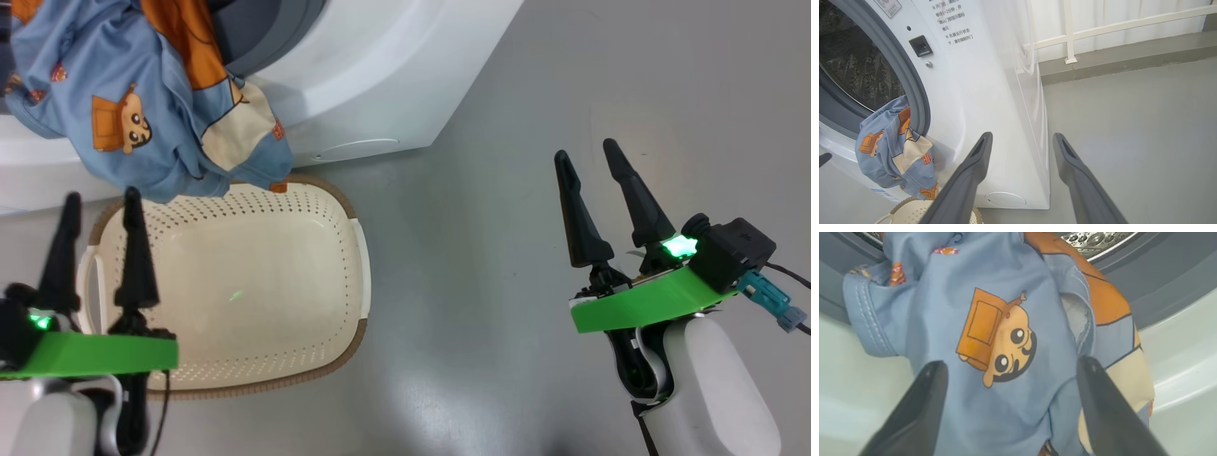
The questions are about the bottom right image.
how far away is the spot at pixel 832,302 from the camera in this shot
Depth: 16.2cm.
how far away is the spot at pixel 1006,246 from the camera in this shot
Depth: 17.7cm.
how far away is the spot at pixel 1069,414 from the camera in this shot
Depth: 16.8cm.
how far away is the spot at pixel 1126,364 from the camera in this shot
Depth: 18.9cm.
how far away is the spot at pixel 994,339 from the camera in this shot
Depth: 15.6cm.
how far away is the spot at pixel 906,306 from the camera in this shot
Depth: 15.7cm.
